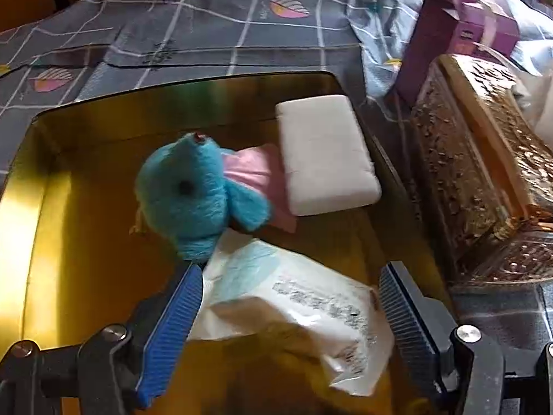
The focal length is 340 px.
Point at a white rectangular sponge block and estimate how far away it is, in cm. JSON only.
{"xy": [329, 169], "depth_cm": 22.5}
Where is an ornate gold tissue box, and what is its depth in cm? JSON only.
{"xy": [510, 213], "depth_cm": 15.1}
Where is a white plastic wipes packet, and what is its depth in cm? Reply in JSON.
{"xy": [259, 285], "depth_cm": 16.4}
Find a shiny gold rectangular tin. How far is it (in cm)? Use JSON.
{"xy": [66, 271], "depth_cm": 20.6}
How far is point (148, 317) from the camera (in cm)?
8.1
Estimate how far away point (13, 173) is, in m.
0.199
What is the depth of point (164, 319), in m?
0.082
